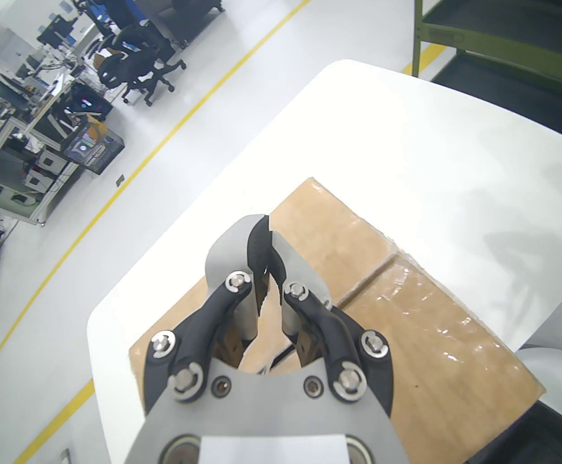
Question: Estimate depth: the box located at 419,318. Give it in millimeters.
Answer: 158 millimeters

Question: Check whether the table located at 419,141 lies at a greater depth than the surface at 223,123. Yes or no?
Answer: no

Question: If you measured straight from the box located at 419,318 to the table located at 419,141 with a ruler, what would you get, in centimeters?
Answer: 33.7 centimeters

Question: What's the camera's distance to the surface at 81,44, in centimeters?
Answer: 303.7 centimeters

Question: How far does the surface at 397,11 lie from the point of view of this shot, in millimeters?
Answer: 1345 millimeters

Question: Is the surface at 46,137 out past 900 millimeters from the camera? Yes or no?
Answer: yes

